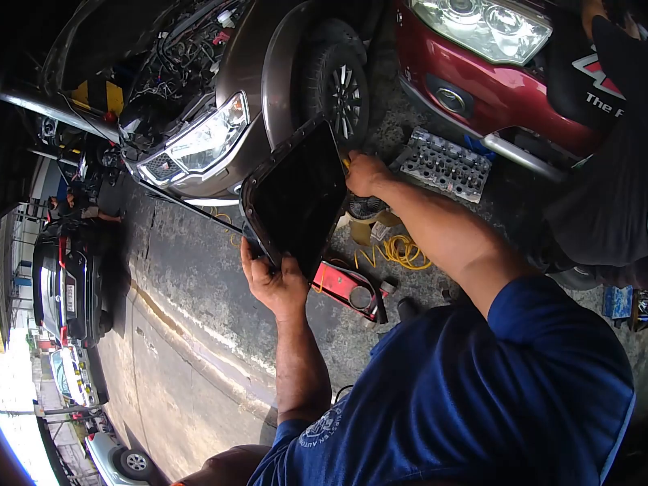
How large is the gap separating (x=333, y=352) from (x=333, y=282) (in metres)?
0.48

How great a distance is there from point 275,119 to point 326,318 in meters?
1.18

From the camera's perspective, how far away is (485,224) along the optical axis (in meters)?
0.27

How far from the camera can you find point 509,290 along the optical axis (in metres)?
0.20

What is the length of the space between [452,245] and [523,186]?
4.433ft

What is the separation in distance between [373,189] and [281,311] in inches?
10.27

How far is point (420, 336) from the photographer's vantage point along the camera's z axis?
35.1cm

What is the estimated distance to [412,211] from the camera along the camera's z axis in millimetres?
365

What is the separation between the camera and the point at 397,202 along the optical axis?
1.285 feet

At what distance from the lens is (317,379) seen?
386 millimetres

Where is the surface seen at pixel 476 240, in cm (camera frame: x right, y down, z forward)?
(19.0, -0.5, 27.0)

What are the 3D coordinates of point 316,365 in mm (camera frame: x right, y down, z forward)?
(-16, 210, 393)

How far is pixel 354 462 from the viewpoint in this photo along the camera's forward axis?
155mm

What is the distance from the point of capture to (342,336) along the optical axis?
1.48 metres

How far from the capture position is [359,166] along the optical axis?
449 millimetres

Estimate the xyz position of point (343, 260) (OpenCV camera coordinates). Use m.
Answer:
(0.114, 0.105, 1.480)
